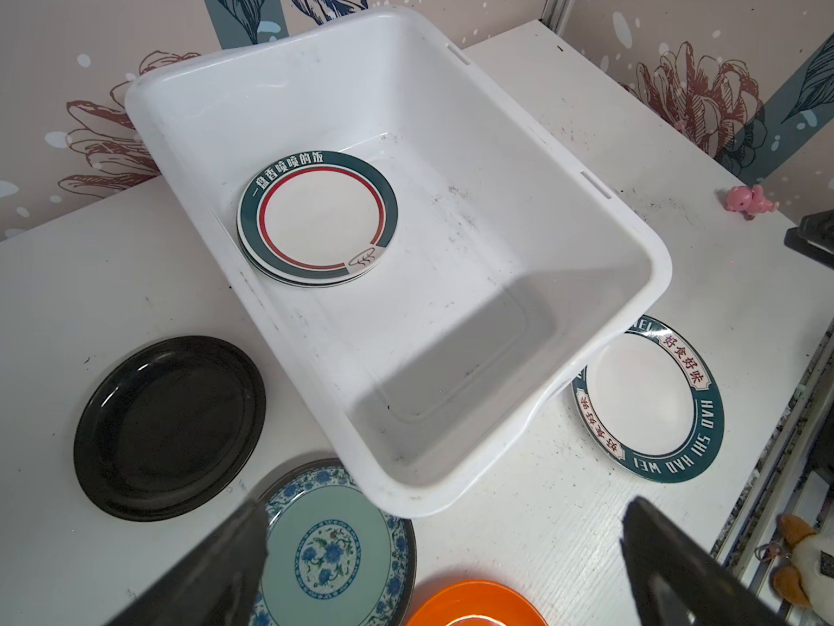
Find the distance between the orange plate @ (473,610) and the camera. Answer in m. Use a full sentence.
The distance between the lens and the orange plate @ (473,610) is 0.309m.
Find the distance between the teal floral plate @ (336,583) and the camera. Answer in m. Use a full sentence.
The distance between the lens and the teal floral plate @ (336,583) is 0.308m.
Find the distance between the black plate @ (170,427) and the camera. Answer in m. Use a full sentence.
The distance between the lens and the black plate @ (170,427) is 0.334m.
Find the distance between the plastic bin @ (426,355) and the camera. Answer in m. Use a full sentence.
The distance between the lens and the plastic bin @ (426,355) is 0.405m.
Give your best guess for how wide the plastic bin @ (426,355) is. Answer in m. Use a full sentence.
The estimated width of the plastic bin @ (426,355) is 0.416m.
